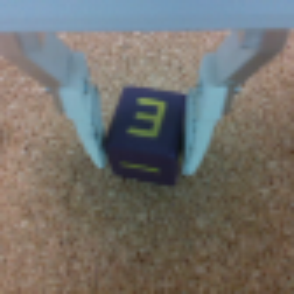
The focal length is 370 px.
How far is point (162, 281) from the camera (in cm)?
16.9
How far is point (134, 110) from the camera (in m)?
0.181
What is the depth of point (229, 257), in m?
0.173
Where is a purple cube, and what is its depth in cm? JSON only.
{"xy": [145, 141], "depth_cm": 17.1}
